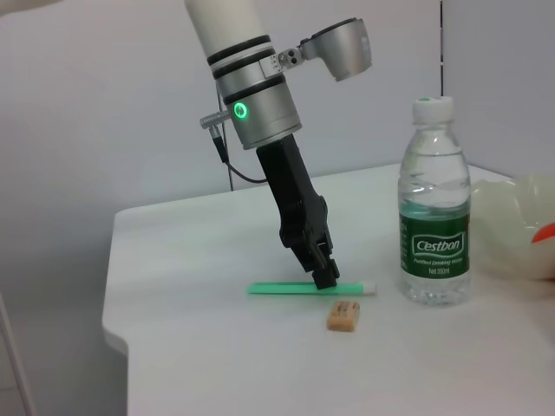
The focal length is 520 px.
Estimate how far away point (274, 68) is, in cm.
41.2
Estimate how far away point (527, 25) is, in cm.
72.8
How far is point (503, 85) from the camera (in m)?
0.80
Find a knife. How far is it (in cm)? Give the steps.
Pixel: (277, 288)
Endpoints: (248, 288), (376, 288)
Apparent size = 376 - 248 = 128 px
Physical size ≈ 12.7 cm
Distance from the camera = focal length · physical size / apparent size = 520 · 12.7 / 128 = 51.6 cm
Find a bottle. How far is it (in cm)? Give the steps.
Pixel: (434, 208)
Endpoints: (434, 98), (434, 305)
Apparent size = 305 - 98 = 207 px
Physical size ≈ 17.8 cm
Distance from the camera = focal length · physical size / apparent size = 520 · 17.8 / 207 = 44.7 cm
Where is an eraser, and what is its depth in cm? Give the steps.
Pixel: (345, 315)
Endpoints: (328, 314), (358, 317)
Apparent size = √((358 - 328)² + (317 - 314)²) = 30 px
Physical size ≈ 2.5 cm
Distance from the camera = focal length · physical size / apparent size = 520 · 2.5 / 30 = 43.3 cm
